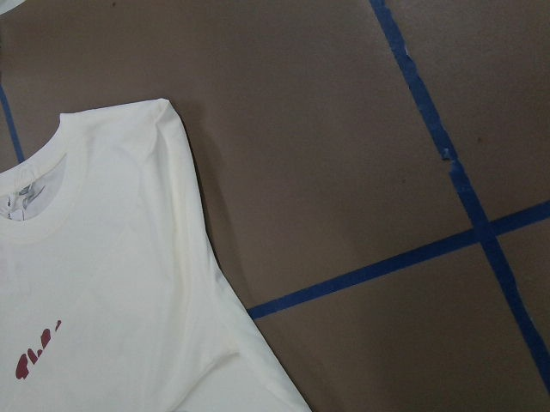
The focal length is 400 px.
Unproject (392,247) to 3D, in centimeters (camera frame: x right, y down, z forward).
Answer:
(8.4, 3.1, 28.6)

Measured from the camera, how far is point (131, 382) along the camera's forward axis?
381 millimetres

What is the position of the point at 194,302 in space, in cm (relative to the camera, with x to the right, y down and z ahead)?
(-7.1, 8.5, 34.5)

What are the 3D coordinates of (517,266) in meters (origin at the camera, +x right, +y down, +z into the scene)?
(0.155, 0.040, 0.255)

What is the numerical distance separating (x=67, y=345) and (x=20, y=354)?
81 mm

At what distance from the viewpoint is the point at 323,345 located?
308mm

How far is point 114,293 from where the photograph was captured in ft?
1.279

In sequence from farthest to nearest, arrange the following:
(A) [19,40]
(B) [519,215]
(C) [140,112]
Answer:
(A) [19,40] > (C) [140,112] > (B) [519,215]

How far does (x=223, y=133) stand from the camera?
1.124 feet

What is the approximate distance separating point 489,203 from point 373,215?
0.076 m

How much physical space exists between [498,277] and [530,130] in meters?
0.097

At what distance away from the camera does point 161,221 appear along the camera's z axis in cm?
35.7

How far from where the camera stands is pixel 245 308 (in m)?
0.335

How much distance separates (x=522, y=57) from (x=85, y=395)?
48.3cm

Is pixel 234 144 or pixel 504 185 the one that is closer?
pixel 504 185

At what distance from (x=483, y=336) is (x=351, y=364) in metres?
0.094

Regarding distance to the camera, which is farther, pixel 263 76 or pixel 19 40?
pixel 19 40

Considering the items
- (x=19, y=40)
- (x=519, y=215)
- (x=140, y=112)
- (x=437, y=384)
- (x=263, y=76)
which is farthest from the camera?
(x=19, y=40)

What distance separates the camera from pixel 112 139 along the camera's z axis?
15.29 inches

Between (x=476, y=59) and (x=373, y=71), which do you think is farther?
(x=373, y=71)

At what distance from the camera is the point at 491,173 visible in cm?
26.1

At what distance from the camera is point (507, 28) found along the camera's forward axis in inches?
10.05

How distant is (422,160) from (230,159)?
6.08 inches
